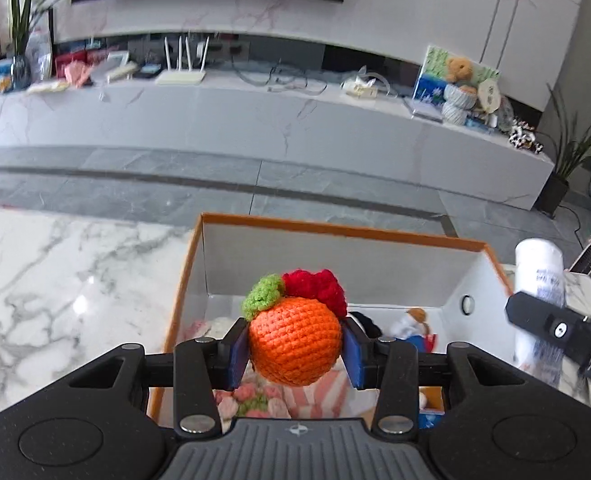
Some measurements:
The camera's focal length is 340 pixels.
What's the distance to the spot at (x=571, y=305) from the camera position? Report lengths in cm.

about 42.5 cm

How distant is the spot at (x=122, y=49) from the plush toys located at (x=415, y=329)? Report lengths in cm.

about 163.6 cm

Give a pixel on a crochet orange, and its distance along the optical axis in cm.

(x=294, y=340), 12.2 cm

